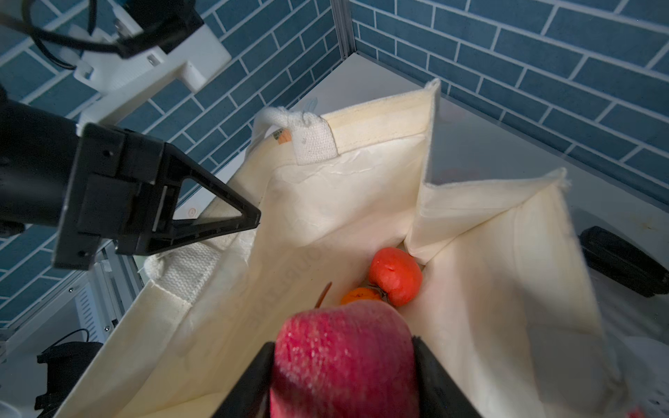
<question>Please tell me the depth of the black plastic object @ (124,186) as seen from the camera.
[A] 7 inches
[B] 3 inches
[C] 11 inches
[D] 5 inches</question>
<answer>[D] 5 inches</answer>
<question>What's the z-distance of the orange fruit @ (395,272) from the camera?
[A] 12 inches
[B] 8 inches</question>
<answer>[A] 12 inches</answer>
